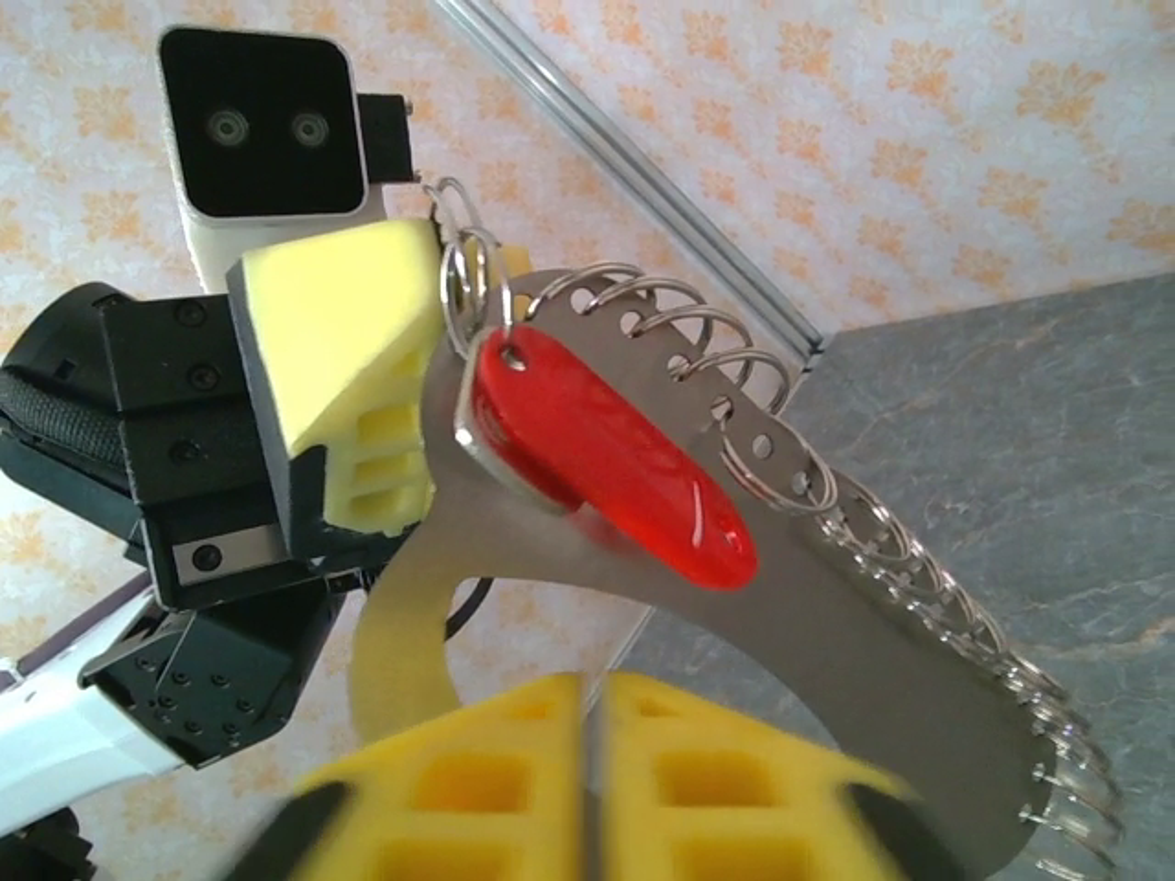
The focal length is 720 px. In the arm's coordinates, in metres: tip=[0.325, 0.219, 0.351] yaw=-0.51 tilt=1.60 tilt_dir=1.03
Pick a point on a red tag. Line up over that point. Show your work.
Red tag: at (553, 423)
Going straight down, the gripper lands: below the image
Error right in the image ≈ 0.020 m
Error up in the image ≈ 0.018 m
Image right, in the arm's axes = (cos(yaw), sin(yaw)) = (cos(-0.51), sin(-0.51)) = (0.873, -0.488)
Image up, in the arm's axes = (-sin(yaw), cos(yaw)) = (0.488, 0.873)
Move = error right × image right + error up × image up = 0.020 × (0.873, -0.488) + 0.018 × (0.488, 0.873) = (0.026, 0.006) m
Goal = tip + move = (0.325, 0.219) + (0.026, 0.006) = (0.351, 0.225) m
Distance to move = √(0.026² + 0.006²) = 0.027 m
Lined up before moving (within 0.02 m)? 0.027 ≥ 0.02, so no
